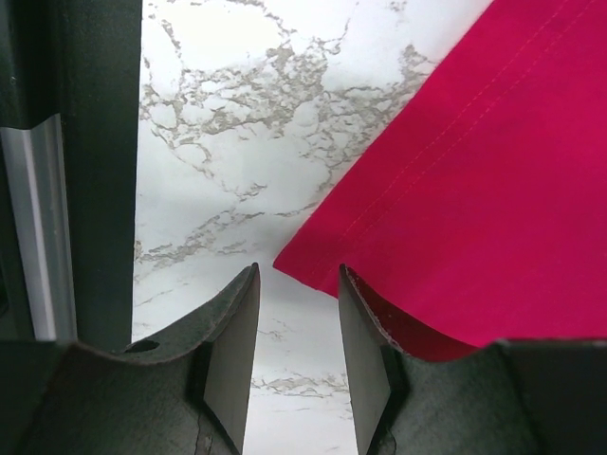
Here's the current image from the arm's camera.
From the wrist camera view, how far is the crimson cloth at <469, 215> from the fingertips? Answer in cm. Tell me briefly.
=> Distance is 7.3 centimeters.
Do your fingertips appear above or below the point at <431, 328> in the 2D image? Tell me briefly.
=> In the 2D image, the fingertips are above the point at <431, 328>.
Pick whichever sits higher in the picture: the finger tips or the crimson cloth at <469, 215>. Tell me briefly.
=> In the picture, the crimson cloth at <469, 215> appears higher than the finger tips.
